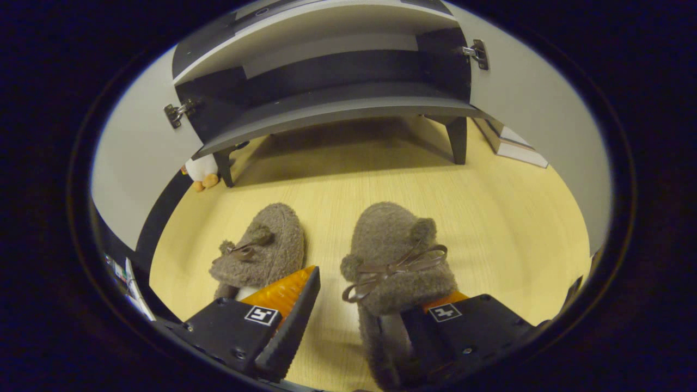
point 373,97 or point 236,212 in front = point 373,97
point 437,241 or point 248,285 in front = point 248,285
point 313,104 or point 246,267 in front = point 246,267
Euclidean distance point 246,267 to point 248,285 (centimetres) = 1.9
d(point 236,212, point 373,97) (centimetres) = 31.9
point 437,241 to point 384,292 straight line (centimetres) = 12.4
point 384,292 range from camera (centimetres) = 9.0
